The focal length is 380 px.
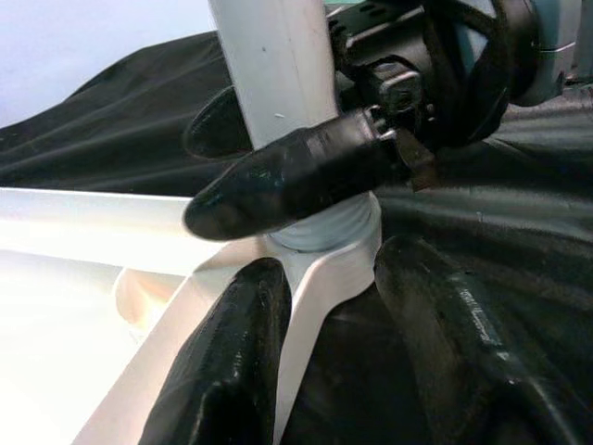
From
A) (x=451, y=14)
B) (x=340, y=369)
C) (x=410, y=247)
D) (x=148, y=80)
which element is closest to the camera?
(x=410, y=247)

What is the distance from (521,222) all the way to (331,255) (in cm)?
9.7

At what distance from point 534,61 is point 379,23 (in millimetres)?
49

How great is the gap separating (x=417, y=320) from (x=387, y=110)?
6.6 centimetres

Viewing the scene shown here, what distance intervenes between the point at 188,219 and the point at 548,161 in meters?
0.19

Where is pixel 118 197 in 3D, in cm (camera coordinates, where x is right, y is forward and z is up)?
(-9.6, 19.8, 1.2)

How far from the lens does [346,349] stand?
15.2 centimetres

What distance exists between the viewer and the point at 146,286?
0.17 m

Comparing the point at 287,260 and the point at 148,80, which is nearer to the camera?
the point at 287,260

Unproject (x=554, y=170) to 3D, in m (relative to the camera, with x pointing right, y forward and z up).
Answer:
(0.134, 0.196, 0.027)

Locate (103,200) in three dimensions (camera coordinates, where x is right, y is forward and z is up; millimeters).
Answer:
(-107, 203, 11)

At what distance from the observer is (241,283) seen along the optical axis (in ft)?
0.27

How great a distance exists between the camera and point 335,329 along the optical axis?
6.31 inches

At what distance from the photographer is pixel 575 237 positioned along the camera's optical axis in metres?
0.16

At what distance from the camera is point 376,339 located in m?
0.15

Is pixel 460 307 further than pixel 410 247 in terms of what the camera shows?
No

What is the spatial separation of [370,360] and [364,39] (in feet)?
0.39

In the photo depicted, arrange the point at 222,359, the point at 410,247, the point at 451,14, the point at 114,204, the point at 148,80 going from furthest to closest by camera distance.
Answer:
1. the point at 148,80
2. the point at 114,204
3. the point at 451,14
4. the point at 410,247
5. the point at 222,359

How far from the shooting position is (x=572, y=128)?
0.705ft

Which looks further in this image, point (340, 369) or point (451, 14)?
point (340, 369)

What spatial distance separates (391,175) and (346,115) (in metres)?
0.02

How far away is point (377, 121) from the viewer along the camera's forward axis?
10.9cm

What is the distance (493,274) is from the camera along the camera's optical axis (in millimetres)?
162
